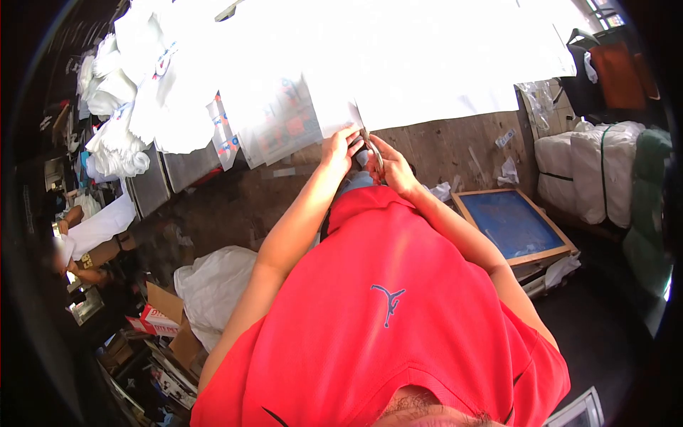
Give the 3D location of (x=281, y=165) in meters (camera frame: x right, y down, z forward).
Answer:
(-0.416, -0.296, 1.443)

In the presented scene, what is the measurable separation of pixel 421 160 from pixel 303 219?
1086 millimetres

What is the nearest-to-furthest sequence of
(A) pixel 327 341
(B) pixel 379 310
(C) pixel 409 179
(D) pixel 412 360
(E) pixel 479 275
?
1. (D) pixel 412 360
2. (A) pixel 327 341
3. (B) pixel 379 310
4. (E) pixel 479 275
5. (C) pixel 409 179

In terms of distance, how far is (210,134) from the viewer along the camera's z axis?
23.10 inches

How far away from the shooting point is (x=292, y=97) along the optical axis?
563 millimetres

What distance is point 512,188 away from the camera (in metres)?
1.153

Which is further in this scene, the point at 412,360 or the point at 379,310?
the point at 379,310

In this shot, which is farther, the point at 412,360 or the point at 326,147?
the point at 326,147

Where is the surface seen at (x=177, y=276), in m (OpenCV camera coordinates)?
(-1.000, 0.407, 1.009)

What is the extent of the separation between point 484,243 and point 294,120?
0.574m

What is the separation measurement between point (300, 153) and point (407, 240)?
4.188ft

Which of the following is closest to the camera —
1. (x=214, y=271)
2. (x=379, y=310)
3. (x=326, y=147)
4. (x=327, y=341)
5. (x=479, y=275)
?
(x=327, y=341)

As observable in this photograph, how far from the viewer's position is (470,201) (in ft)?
3.900

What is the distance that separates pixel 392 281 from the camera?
0.785 ft

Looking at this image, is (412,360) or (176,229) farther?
(176,229)

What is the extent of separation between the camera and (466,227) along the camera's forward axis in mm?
364

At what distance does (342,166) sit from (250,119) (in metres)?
0.381

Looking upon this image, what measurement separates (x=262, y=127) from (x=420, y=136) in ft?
3.166

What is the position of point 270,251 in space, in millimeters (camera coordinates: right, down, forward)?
(-128, 76, 372)

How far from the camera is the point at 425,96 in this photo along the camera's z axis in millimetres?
486

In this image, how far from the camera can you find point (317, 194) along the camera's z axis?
421mm

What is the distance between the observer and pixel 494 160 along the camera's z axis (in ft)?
3.845

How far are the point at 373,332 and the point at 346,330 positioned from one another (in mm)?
25
